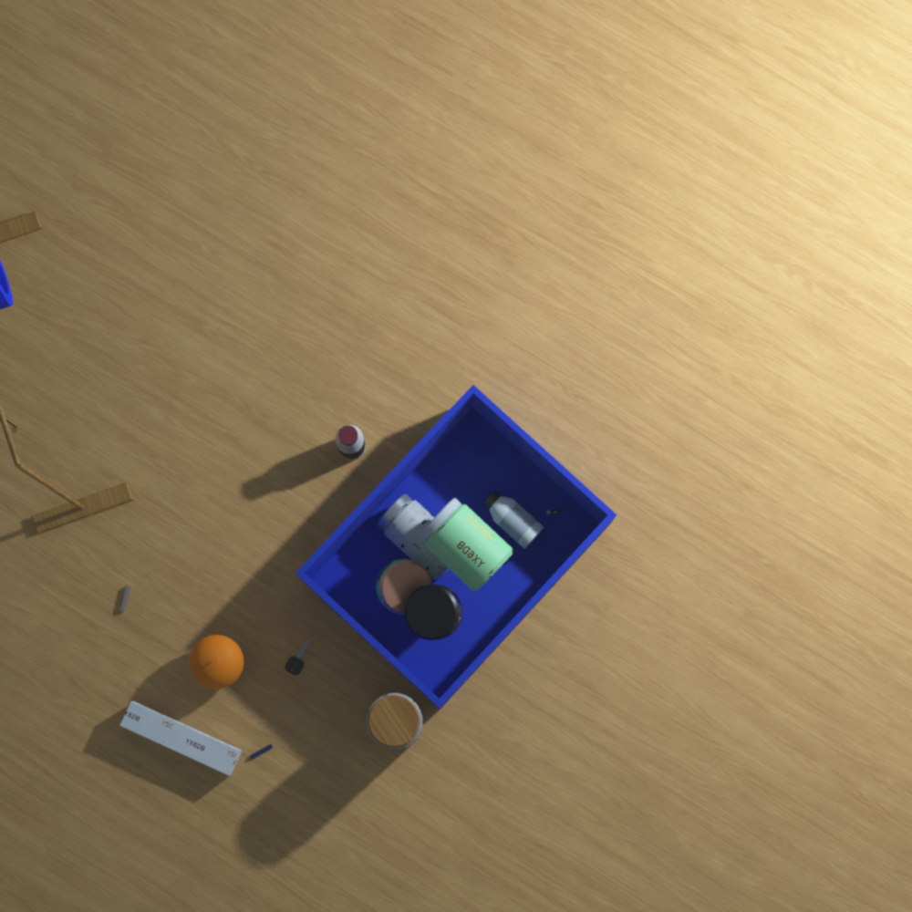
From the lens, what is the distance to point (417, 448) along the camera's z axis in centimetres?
279.0

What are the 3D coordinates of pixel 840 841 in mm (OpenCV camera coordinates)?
(598, 599, 2814)

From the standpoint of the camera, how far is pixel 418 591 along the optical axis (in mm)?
2760

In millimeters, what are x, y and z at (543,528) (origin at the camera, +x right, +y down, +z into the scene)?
(138, 115, 2860)

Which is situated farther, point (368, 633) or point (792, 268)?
point (792, 268)

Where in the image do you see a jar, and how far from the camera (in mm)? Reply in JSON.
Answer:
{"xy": [465, 544], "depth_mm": 2729}

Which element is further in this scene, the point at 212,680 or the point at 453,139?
the point at 453,139

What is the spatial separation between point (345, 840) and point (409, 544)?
0.471 meters

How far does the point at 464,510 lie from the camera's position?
108.31 inches

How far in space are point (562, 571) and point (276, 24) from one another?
1045 mm

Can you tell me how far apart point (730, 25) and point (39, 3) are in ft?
3.801

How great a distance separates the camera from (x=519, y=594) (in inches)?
113.03

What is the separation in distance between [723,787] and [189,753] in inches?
32.79

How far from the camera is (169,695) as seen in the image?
2.846 meters

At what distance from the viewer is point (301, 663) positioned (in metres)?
2.852

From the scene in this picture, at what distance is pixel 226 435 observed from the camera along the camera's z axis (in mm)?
2914

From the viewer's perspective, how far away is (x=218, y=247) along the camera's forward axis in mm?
2964
